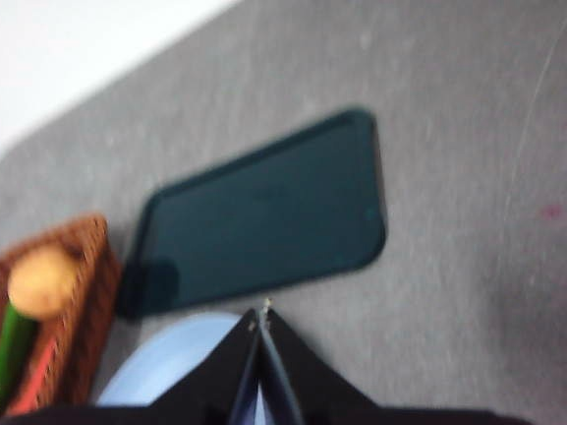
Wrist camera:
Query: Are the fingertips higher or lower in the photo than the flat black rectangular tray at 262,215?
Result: lower
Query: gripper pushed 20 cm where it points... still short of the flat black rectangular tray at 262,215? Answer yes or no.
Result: yes
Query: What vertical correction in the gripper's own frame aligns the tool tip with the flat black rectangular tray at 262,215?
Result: down: 5.0 cm
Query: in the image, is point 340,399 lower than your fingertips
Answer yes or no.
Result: yes
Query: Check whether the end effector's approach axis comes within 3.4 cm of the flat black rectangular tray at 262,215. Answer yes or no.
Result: no
